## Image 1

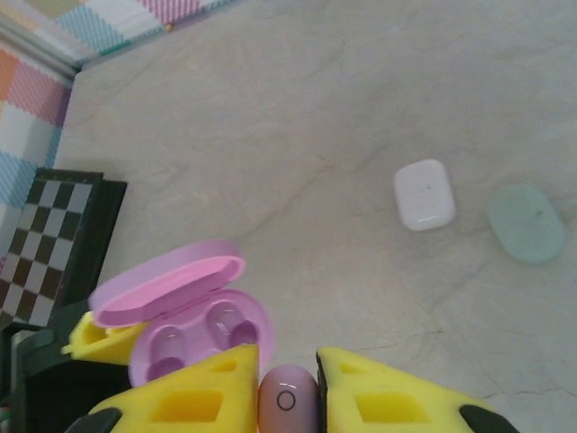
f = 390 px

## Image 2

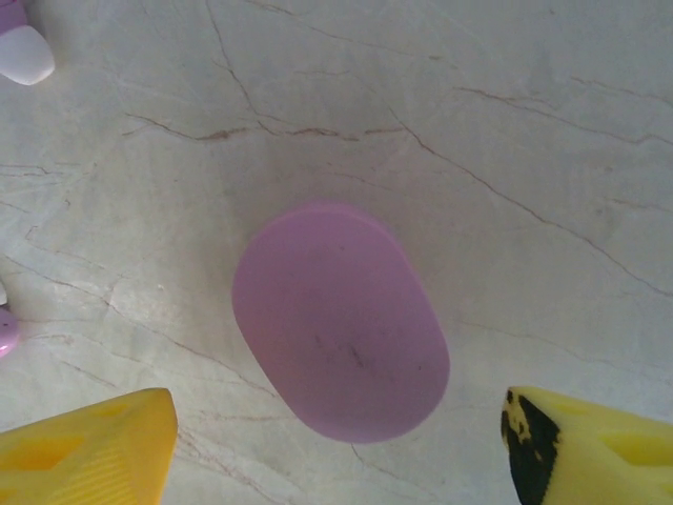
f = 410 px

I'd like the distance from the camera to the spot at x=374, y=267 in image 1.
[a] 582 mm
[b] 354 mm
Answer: [b] 354 mm
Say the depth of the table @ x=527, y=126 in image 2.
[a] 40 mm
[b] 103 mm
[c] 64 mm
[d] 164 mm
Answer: [b] 103 mm
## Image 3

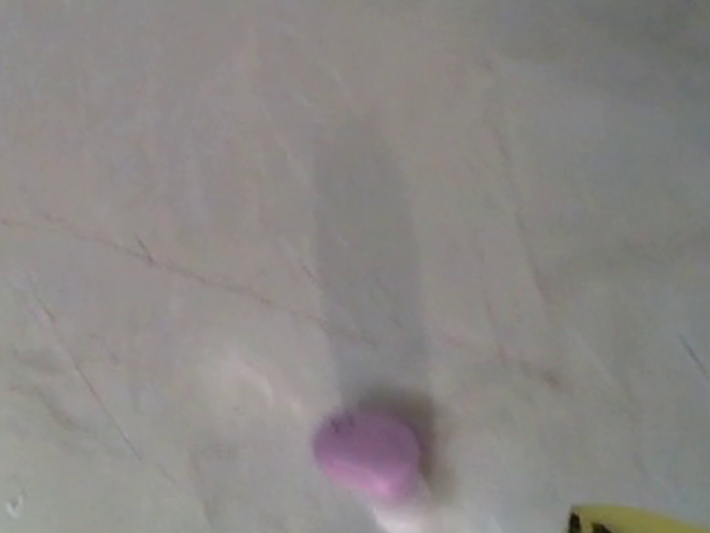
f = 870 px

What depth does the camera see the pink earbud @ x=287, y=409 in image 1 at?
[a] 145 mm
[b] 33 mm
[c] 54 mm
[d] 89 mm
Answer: [d] 89 mm
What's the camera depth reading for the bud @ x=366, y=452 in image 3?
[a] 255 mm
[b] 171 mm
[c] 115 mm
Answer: [b] 171 mm
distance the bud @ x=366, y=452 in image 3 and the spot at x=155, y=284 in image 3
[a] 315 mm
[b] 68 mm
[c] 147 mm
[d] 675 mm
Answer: [b] 68 mm
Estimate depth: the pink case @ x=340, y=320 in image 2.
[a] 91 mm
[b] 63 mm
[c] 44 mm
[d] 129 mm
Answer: [a] 91 mm
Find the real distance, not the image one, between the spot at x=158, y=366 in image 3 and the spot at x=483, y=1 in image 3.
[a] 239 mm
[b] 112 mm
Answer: [b] 112 mm
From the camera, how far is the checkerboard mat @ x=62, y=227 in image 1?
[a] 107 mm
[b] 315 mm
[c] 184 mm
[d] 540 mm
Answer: [d] 540 mm
